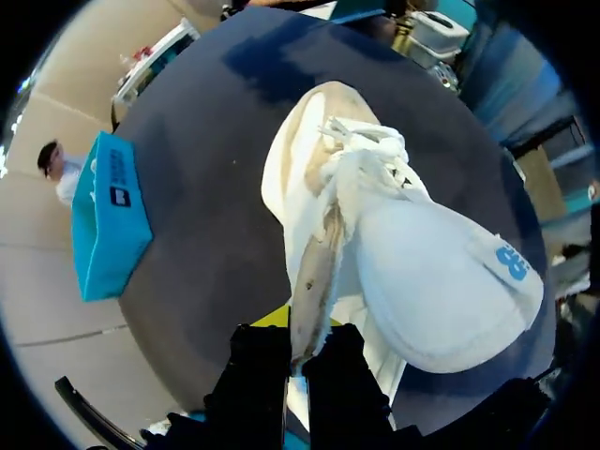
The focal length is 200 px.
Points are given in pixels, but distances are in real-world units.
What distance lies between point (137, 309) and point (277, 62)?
680 millimetres

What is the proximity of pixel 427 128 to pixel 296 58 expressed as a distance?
287 millimetres

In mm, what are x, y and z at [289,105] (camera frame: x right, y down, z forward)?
(-15, -208, 286)

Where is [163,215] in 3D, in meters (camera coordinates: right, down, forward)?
(-0.277, -0.029, 0.339)

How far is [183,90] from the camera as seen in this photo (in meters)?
0.375

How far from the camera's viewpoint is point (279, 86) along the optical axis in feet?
0.966

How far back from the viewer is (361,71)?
0.258 metres

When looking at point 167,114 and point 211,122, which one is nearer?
point 211,122

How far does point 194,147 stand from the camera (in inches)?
13.04

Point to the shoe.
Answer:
[403,263]

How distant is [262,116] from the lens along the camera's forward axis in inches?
11.70

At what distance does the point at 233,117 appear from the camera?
31.3 cm

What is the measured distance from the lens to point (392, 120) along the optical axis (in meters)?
0.242

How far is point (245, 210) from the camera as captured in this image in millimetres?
290

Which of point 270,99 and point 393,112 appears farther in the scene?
point 270,99

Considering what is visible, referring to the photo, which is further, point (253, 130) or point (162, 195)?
point (162, 195)

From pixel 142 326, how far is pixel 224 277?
35.6 cm

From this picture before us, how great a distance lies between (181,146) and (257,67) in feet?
0.783
